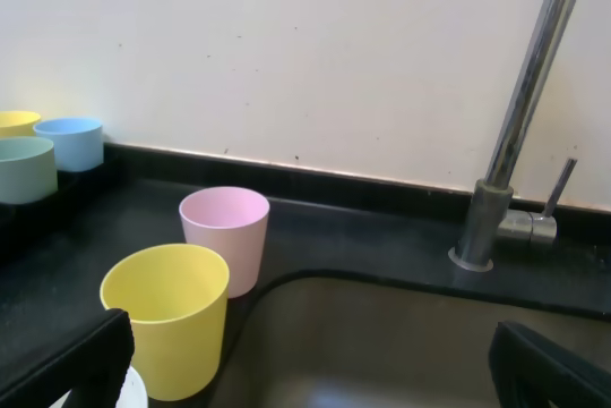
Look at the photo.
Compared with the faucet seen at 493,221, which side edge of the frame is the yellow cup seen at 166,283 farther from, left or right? right
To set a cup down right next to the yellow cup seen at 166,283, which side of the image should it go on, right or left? left
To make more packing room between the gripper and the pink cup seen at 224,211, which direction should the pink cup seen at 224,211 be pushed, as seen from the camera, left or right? left
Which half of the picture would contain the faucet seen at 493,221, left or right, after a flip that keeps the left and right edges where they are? right
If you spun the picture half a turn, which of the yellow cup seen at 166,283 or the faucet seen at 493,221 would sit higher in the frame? the yellow cup
